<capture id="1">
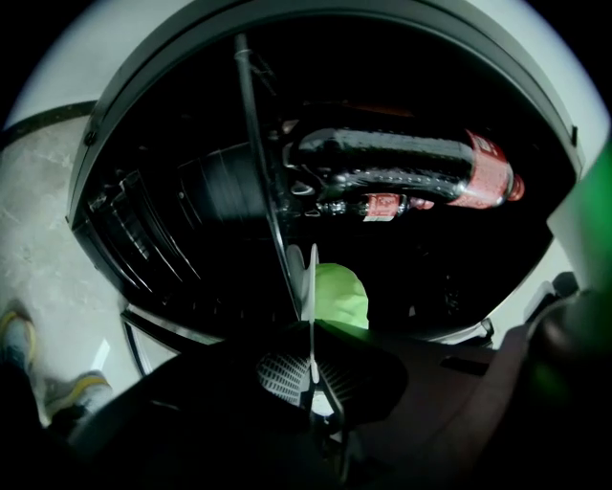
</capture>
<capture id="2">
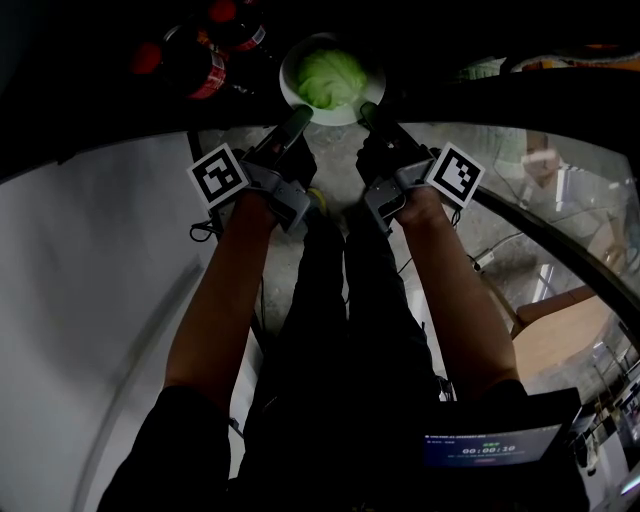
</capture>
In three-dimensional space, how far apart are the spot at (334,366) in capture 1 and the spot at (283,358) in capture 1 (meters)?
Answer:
0.034 m
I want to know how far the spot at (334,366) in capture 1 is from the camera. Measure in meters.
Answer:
0.076 m
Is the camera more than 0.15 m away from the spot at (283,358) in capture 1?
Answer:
No
